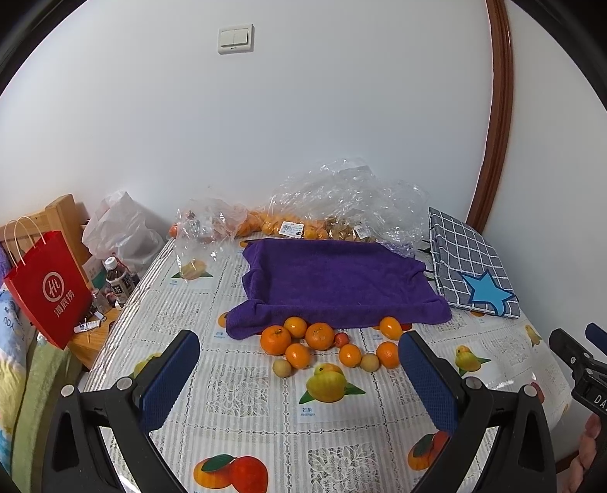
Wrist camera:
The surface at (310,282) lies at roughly 44.8 cm from the camera.
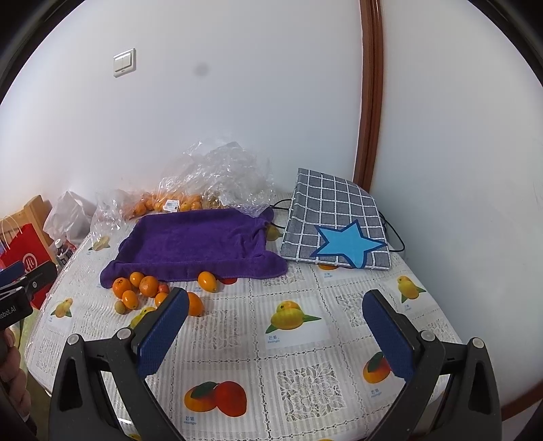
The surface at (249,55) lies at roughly 45.8 cm from the camera.
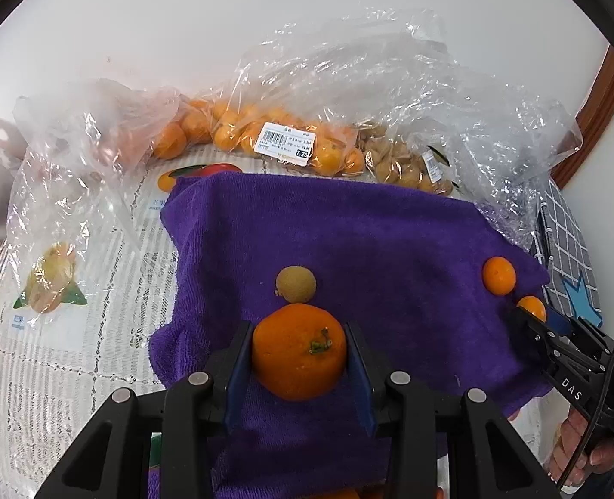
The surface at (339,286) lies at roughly 19.1 cm from the camera.
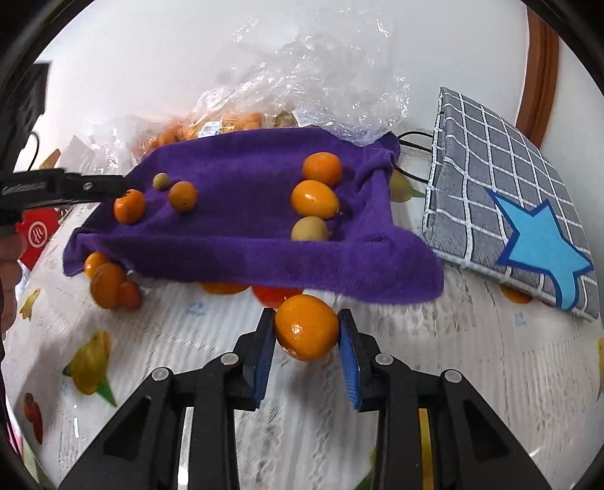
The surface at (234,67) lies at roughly 31.5 cm from the camera.
